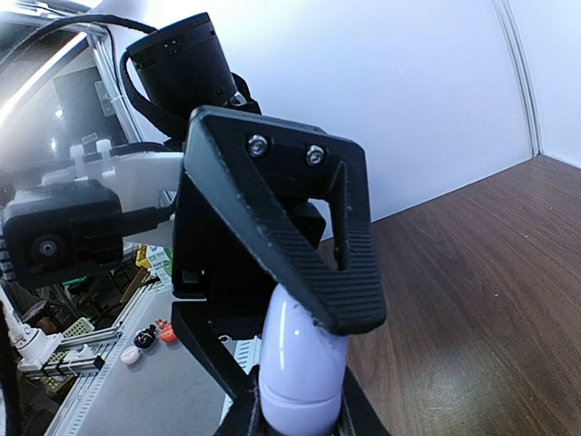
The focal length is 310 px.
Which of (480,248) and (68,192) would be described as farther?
(480,248)

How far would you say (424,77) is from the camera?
0.638 meters

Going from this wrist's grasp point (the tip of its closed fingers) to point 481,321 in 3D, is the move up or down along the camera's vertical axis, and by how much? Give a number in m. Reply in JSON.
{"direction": "down", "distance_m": 0.085}

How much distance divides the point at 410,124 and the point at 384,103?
0.084m

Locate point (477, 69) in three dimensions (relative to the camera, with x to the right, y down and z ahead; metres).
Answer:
(0.460, -0.369, 0.623)

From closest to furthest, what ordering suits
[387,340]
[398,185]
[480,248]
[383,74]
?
1. [387,340]
2. [480,248]
3. [383,74]
4. [398,185]

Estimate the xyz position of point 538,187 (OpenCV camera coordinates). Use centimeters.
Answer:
(53.6, -6.2, 52.8)

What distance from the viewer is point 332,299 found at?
2.51 inches

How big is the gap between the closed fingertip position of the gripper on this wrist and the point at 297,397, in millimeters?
36

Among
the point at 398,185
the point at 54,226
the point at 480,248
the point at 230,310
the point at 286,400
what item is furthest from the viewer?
the point at 398,185

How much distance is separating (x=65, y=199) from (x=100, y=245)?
24 mm

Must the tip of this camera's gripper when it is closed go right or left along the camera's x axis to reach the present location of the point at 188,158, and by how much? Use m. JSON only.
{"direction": "left", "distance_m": 0.036}

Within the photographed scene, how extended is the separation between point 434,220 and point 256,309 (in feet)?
1.840

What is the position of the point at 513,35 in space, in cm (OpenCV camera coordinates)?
(57.0, -47.0, 56.6)

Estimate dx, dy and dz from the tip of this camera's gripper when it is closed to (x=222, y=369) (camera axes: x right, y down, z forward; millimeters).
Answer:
(-30, 6, 17)

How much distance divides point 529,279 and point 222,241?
44.2 cm

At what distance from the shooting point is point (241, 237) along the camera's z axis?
79 millimetres

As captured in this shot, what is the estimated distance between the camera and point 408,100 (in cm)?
65.9

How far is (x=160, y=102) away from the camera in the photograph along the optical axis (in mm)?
160

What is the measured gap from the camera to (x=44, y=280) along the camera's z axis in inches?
3.62

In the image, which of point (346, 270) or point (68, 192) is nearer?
point (346, 270)

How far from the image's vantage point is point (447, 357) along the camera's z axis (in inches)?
12.59

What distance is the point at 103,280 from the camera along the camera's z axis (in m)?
3.126

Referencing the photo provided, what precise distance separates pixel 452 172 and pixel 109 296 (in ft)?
11.852

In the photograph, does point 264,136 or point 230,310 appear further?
point 230,310

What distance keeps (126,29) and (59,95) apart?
276 millimetres

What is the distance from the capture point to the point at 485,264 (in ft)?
1.398
